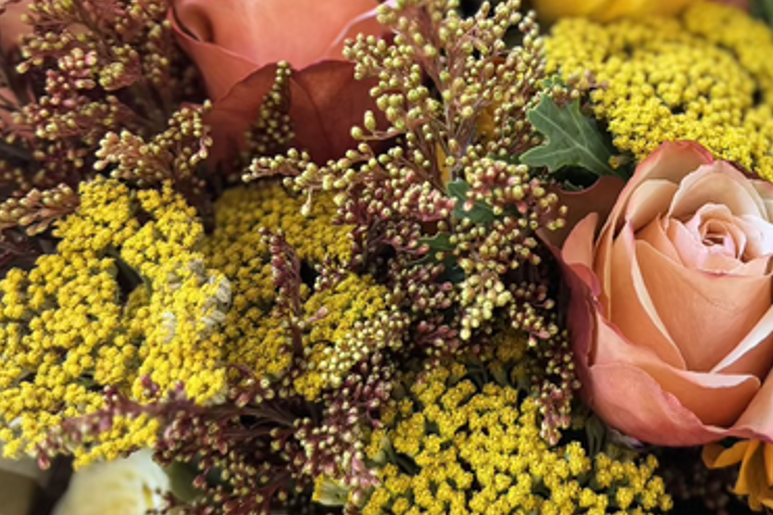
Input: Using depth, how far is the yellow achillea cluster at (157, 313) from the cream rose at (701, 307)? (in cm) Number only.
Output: 10.4
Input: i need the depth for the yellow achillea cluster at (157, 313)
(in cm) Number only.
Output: 33.8
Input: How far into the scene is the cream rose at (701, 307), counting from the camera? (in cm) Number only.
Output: 33.8
